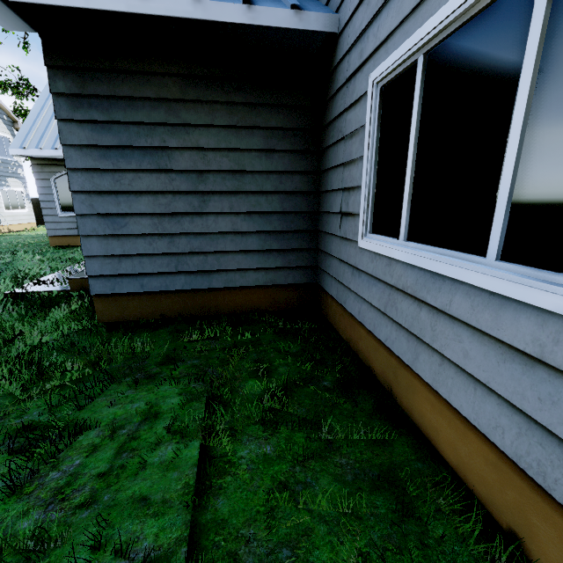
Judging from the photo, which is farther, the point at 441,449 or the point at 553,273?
the point at 441,449

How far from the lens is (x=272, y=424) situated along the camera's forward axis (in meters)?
2.07

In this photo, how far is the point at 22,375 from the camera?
2590mm

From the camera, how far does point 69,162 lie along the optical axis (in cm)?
317

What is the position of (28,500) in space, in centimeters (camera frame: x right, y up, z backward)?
(-140, -121, -155)

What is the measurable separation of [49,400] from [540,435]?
10.2ft

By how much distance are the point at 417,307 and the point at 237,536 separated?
5.33 feet

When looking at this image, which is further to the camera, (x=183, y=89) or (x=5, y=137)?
(x=5, y=137)

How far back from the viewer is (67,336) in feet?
11.1

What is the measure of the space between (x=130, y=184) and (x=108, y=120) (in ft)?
2.25

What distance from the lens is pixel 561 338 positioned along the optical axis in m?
1.04

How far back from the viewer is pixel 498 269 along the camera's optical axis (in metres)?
1.29

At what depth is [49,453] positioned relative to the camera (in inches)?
72.6

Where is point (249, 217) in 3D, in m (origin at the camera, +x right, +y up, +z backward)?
(-0.42, 0.83, -3.68)

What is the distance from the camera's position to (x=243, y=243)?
12.3ft

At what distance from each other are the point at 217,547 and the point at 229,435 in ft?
2.21

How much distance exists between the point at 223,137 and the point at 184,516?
352 cm

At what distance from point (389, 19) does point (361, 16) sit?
22.5 inches

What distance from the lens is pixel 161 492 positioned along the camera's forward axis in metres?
1.58

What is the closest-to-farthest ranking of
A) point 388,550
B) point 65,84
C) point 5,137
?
point 388,550 < point 65,84 < point 5,137

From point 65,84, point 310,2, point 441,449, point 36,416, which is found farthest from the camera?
point 310,2

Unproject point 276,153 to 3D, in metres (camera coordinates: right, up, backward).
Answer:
(-0.06, 1.61, -3.53)

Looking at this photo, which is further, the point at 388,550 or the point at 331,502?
the point at 331,502
